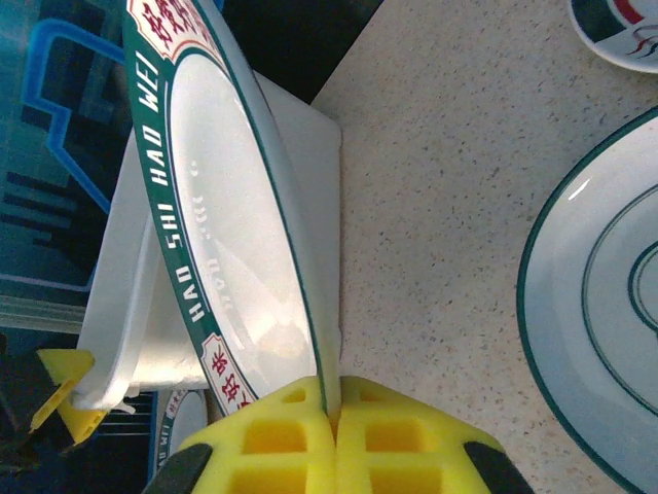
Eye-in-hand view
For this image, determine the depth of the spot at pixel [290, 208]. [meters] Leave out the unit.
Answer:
0.07
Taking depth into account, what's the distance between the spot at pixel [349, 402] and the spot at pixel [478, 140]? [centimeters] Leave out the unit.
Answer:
26
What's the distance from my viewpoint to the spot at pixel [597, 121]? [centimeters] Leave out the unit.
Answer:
22
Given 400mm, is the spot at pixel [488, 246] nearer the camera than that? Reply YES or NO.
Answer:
YES
